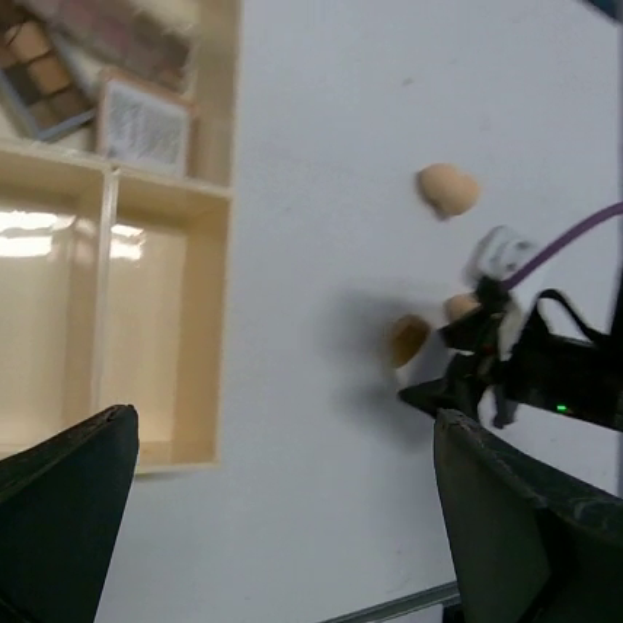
Input: Across the image, toward the tan egg-shaped sponge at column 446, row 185, which way does the square compact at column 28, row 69 need to go? Left or right?
A: right
B: left
Output: A
Input: The tan egg-shaped sponge is the goal; which way does the square compact move relative to the camera: farther or closer?
A: closer
B: farther
Output: B
